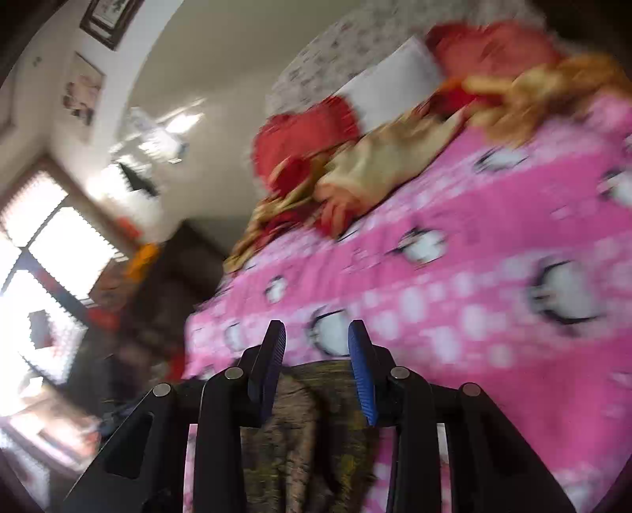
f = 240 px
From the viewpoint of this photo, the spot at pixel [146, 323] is 1236mm away.
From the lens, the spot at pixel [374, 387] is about 70mm away.
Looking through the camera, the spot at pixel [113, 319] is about 1455mm away.
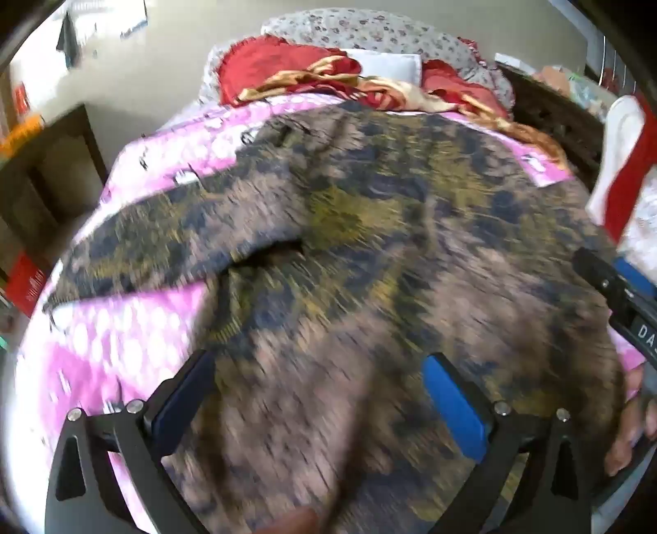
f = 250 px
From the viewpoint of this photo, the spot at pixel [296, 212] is 231mm away.
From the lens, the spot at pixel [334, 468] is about 114mm away.
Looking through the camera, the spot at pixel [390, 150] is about 328mm away.
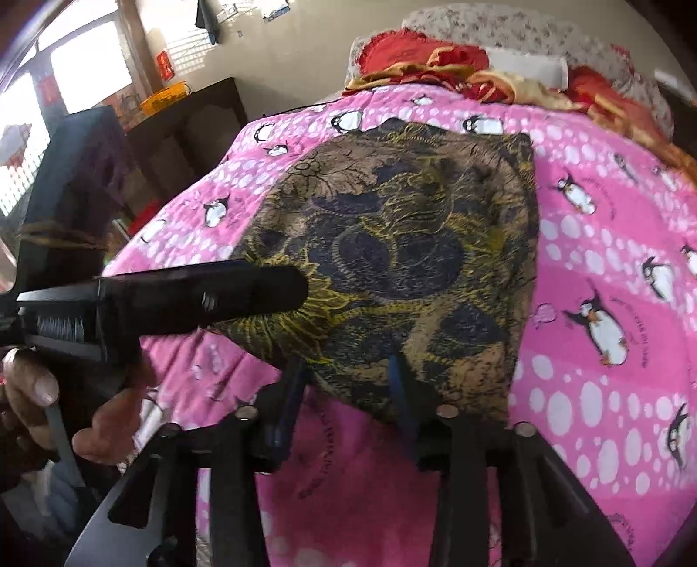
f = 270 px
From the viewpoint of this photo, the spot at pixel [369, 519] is 90mm away.
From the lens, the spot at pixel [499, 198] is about 148mm away.
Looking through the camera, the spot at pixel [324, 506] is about 97mm away.
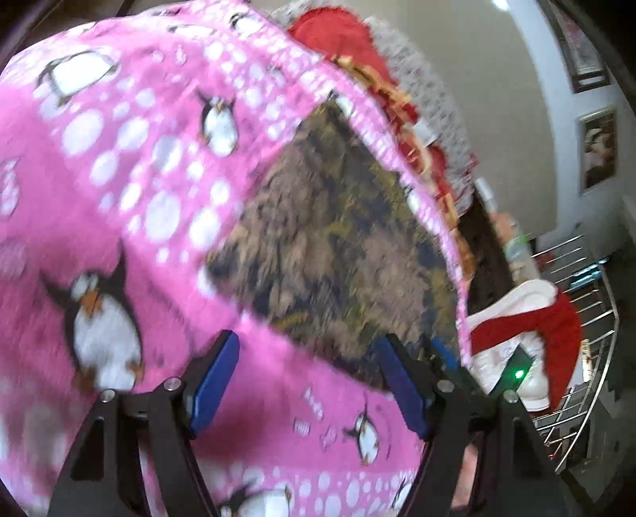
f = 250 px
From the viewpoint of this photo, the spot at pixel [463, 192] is 1090mm away.
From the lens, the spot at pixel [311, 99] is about 245mm away.
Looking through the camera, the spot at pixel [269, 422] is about 109mm away.
